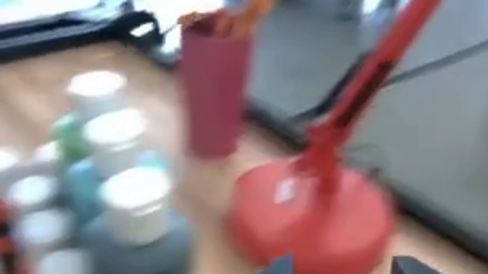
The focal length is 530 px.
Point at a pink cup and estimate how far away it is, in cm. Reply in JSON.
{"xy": [216, 55], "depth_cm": 47.3}
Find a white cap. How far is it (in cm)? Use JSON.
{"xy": [134, 190], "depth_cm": 22.4}
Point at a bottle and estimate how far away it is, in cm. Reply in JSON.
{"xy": [137, 239], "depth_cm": 22.8}
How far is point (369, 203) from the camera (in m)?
0.466
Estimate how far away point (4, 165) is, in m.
0.326
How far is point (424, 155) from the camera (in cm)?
219.7
